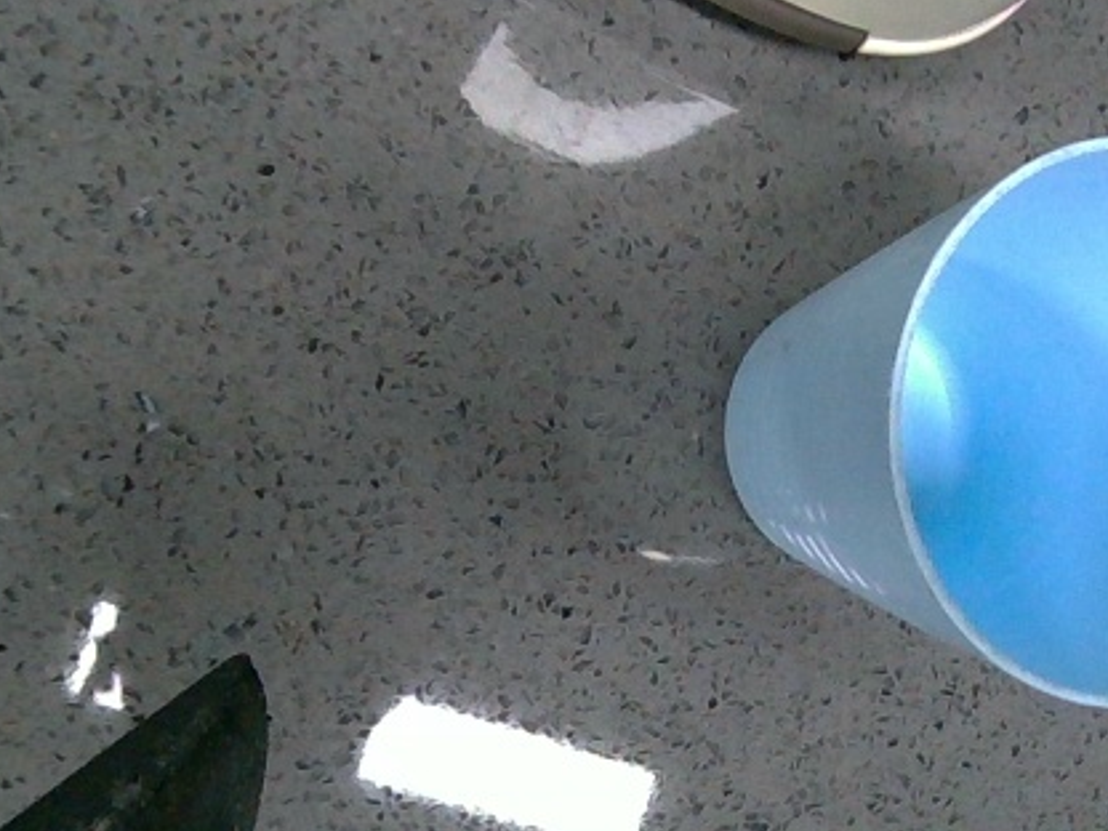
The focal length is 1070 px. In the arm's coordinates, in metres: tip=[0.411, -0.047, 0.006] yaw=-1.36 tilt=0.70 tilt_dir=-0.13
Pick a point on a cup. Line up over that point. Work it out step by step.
Cup: pixel (1058, 427)
Where the gripper would land: (492, 667)
Gap right in the image: about 0.098 m
Gap up in the image: about 0.048 m
Image right, in the arm's axes = (cos(yaw), sin(yaw)) = (cos(-1.36), sin(-1.36)) = (0.209, -0.978)
Image up, in the arm's axes = (-sin(yaw), cos(yaw)) = (0.978, 0.209)
Move = gap right * image right + gap up * image up = 0.098 * (0.209, -0.978) + 0.048 * (0.978, 0.209) = (0.067, -0.086) m
Target = tip + move = (0.411, -0.047) + (0.067, -0.086) = (0.478, -0.133) m
Length of the move = sqrt(0.067^2 + (-0.086)^2) = 0.109 m
Lined up before the move (within 0.02 m)? 0.109 >= 0.02, so no
